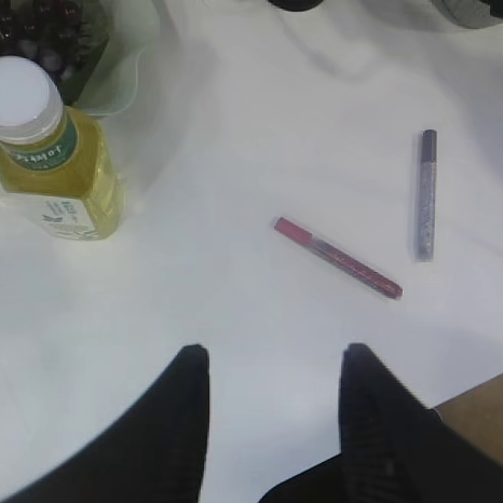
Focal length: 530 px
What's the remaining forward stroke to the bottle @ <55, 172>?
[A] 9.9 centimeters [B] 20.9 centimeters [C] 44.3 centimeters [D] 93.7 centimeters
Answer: [B]
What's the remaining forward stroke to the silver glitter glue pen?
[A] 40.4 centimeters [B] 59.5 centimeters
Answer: [A]
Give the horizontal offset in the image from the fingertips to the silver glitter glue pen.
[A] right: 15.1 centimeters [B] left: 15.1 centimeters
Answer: [A]
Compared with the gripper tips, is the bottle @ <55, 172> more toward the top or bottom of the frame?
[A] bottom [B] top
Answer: [B]
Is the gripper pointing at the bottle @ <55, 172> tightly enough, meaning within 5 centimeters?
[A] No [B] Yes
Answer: [A]
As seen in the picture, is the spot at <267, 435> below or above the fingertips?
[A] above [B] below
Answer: [B]
